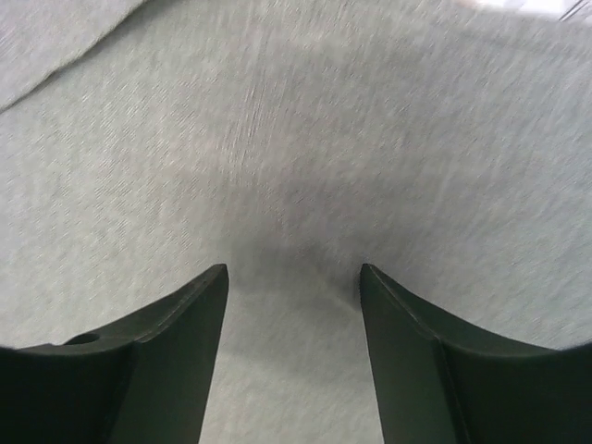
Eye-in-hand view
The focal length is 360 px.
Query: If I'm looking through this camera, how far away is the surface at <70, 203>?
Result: 17.5 centimetres.
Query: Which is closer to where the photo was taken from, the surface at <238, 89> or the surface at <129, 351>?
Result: The surface at <129, 351>.
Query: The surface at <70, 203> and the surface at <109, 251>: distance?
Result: 3.0 centimetres.
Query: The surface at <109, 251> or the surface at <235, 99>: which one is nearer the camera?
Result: The surface at <235, 99>.
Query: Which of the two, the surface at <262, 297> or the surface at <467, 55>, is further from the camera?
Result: The surface at <262, 297>.
